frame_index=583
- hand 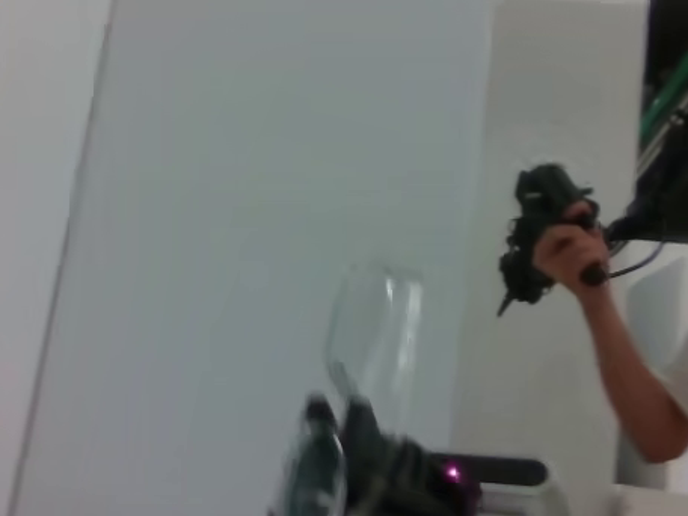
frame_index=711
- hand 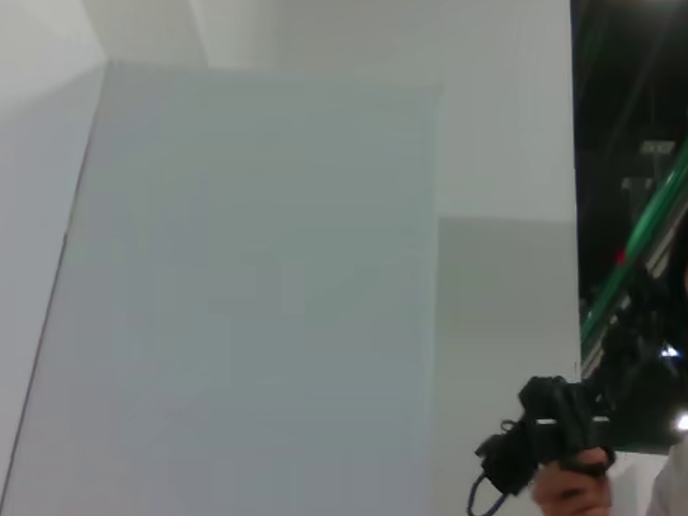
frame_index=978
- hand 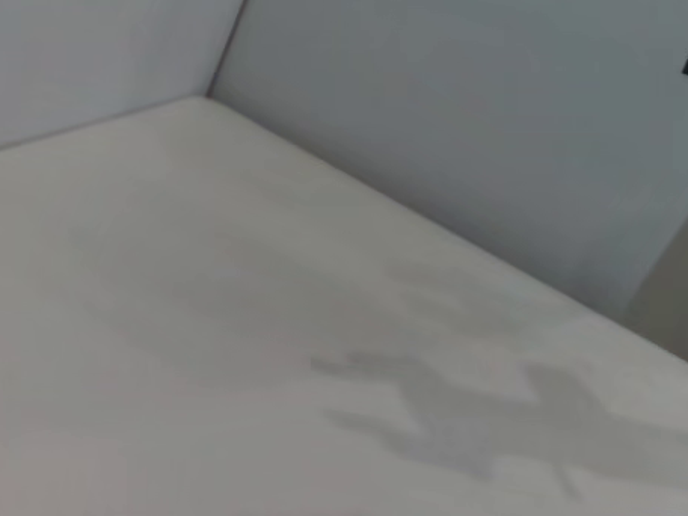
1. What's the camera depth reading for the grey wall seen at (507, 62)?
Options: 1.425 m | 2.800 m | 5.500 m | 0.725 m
0.725 m
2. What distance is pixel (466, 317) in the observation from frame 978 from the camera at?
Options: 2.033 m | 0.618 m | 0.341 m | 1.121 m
0.618 m
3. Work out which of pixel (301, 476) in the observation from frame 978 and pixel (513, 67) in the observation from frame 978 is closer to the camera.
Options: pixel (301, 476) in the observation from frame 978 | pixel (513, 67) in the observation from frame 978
pixel (301, 476) in the observation from frame 978
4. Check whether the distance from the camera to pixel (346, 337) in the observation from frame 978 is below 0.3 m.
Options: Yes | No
No
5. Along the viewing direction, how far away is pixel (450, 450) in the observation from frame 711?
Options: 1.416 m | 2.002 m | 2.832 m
2.002 m
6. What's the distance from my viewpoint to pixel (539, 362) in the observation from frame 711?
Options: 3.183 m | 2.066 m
2.066 m
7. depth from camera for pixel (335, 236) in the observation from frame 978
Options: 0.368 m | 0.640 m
0.640 m
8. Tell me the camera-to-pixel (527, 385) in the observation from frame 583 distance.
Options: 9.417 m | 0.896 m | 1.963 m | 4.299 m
1.963 m
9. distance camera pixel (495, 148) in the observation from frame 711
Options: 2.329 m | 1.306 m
2.329 m
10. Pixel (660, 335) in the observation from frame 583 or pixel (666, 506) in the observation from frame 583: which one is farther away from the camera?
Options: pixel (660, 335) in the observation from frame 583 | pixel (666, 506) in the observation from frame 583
pixel (660, 335) in the observation from frame 583
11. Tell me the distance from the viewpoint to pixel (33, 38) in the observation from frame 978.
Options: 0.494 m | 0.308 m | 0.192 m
0.494 m
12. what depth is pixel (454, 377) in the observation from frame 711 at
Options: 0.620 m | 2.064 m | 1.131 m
2.064 m
